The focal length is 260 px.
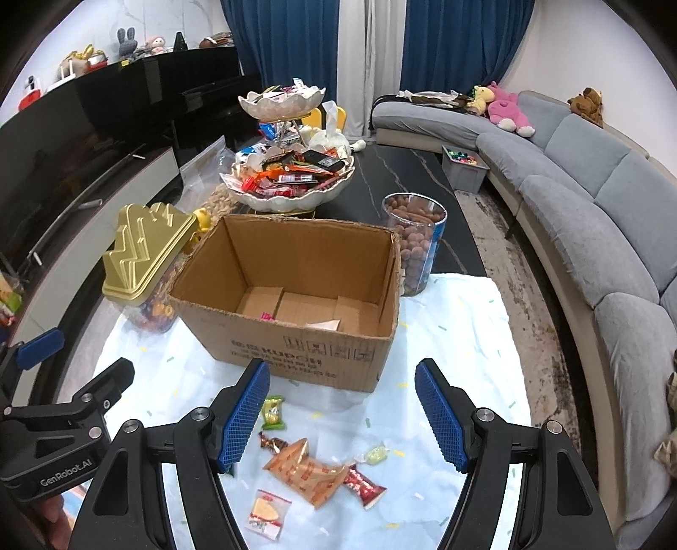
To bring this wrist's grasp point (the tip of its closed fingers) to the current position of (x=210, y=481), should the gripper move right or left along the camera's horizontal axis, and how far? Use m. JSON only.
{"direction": "left", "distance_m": 0.035}

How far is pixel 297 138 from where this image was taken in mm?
767

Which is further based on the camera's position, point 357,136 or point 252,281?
point 357,136

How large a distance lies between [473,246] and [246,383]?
0.551 m

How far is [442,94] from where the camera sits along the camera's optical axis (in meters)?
1.570

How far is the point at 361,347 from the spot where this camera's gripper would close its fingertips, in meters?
0.086

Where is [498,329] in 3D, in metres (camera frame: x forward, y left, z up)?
(0.370, -0.255, -0.063)

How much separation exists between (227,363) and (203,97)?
1.790m

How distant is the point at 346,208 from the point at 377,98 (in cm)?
191.1

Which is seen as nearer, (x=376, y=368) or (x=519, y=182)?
(x=376, y=368)

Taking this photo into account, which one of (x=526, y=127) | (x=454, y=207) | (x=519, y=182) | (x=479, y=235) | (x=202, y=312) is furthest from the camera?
(x=526, y=127)

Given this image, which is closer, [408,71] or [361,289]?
[361,289]

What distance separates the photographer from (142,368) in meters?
0.318

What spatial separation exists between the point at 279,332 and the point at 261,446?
6.50 inches

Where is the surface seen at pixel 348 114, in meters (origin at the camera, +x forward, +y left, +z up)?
(2.050, -0.061, 1.658)

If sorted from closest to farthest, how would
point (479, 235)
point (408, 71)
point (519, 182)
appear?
point (519, 182) → point (479, 235) → point (408, 71)

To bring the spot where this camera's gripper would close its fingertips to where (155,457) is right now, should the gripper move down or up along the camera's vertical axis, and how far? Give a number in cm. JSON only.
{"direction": "down", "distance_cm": 2.0}

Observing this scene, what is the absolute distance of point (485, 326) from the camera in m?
0.375

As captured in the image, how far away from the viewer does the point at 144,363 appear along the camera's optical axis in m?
0.324

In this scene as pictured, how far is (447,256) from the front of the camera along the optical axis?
0.495 m

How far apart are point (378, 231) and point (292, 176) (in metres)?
0.259

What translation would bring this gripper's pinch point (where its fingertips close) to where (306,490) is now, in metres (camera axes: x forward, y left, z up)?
(0.088, 0.039, -0.176)

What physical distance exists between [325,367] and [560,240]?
93.2cm

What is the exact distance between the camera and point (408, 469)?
250 mm

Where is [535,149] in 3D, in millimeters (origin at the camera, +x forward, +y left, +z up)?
(1262, -1373, 1009)

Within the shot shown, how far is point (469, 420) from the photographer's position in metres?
0.072

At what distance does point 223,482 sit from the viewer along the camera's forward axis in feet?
0.758
